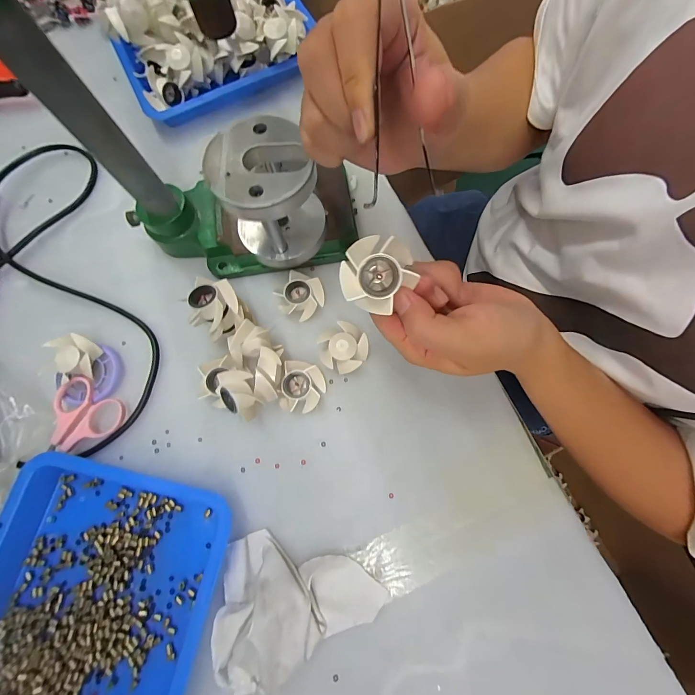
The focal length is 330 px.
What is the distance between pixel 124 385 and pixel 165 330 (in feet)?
0.197

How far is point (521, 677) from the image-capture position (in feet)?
0.751

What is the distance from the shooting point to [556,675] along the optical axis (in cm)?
22.8

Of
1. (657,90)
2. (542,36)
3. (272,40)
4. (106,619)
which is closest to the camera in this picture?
(657,90)

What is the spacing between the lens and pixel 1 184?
352mm

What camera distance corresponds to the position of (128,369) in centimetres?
29.8

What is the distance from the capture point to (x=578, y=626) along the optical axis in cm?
23.0

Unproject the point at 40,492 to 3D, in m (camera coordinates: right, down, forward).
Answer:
(-0.243, 0.115, 0.258)

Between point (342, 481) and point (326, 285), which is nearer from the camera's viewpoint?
point (342, 481)

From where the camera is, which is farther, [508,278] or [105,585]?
[508,278]

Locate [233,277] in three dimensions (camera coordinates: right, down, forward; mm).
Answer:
(-112, -69, 322)

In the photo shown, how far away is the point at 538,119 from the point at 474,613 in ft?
1.341

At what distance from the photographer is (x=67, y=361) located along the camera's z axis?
27.9 cm

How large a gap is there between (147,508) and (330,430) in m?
0.159

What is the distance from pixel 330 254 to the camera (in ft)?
1.040

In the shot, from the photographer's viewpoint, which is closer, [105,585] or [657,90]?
[657,90]

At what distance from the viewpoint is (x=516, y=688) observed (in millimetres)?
228

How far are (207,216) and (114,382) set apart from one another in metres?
0.176

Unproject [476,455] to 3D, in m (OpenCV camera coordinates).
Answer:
(0.110, 0.092, 0.278)

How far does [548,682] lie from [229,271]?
41.2 cm

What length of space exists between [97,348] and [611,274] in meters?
0.416

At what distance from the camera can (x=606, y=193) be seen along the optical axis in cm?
21.2

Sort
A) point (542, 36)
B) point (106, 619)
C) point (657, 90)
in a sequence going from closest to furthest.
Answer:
point (657, 90), point (106, 619), point (542, 36)
